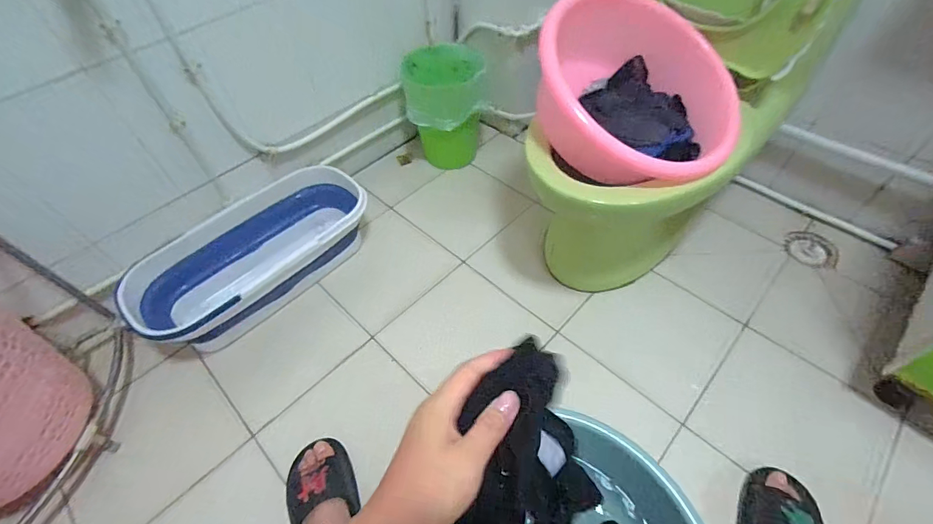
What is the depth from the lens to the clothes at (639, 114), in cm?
77.3
